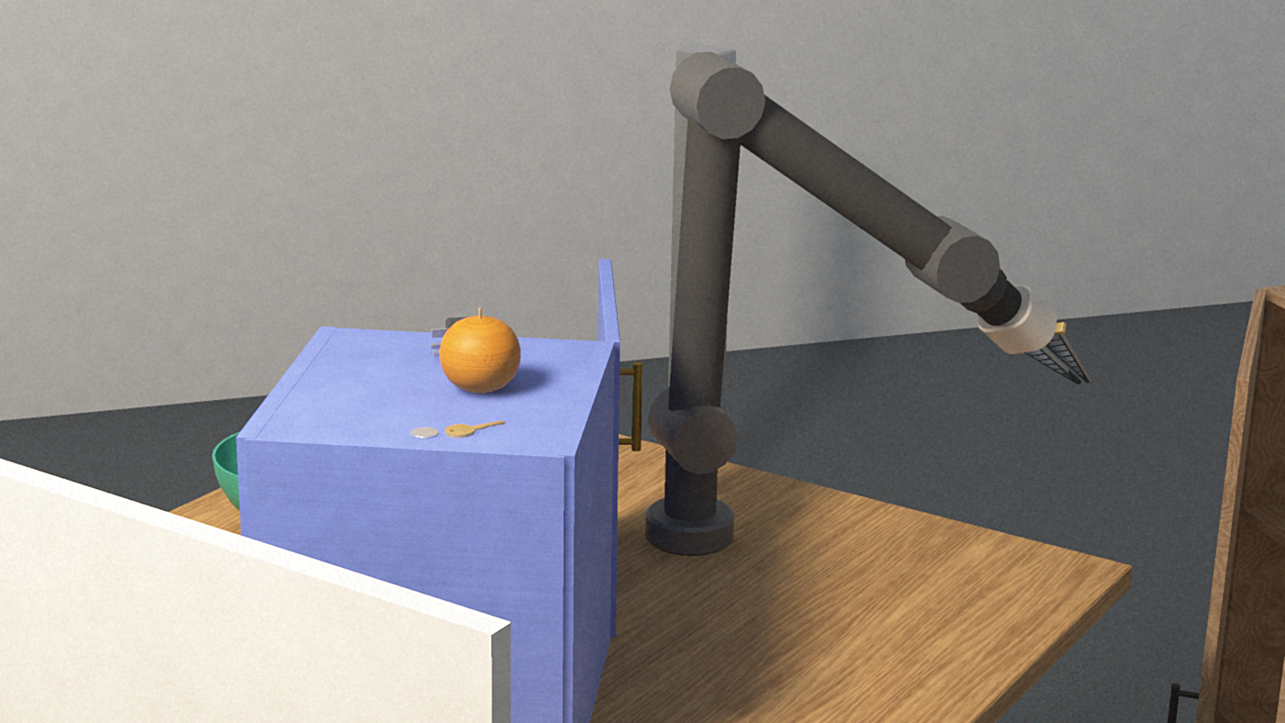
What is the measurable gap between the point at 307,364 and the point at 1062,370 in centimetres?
97.7

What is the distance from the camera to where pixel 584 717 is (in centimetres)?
200.2

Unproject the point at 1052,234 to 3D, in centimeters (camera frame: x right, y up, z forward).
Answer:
(109.2, 33.9, 566.4)

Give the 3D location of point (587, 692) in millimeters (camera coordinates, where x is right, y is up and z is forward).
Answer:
(-52, -315, 2023)

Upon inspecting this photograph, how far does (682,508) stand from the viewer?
2.415 metres

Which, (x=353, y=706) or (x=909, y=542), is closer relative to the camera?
(x=353, y=706)

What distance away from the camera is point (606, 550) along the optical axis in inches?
83.66

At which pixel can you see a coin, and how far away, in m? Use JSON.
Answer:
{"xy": [424, 432], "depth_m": 1.860}

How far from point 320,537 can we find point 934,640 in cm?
70.4

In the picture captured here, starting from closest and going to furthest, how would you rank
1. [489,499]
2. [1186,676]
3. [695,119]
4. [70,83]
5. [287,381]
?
1. [489,499]
2. [287,381]
3. [695,119]
4. [1186,676]
5. [70,83]

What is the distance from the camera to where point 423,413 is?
1909 mm

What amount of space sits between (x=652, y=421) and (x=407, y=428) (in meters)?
0.591

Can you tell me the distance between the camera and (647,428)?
16.220 ft

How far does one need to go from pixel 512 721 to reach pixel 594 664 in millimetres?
176

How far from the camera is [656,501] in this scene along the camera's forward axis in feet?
8.106

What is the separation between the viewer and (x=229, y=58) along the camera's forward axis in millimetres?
4815

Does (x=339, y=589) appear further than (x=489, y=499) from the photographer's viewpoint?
No

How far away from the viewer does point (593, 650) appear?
2.053 metres
